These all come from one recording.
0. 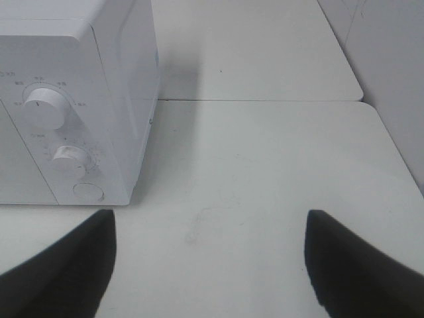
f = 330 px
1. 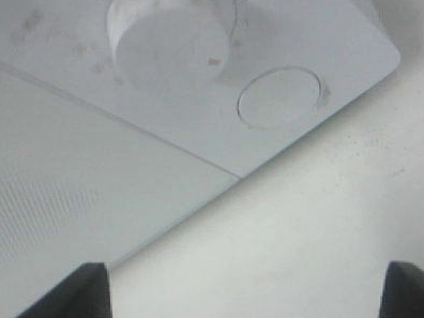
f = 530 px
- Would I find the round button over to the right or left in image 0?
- Left.
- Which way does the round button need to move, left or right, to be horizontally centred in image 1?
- Left.
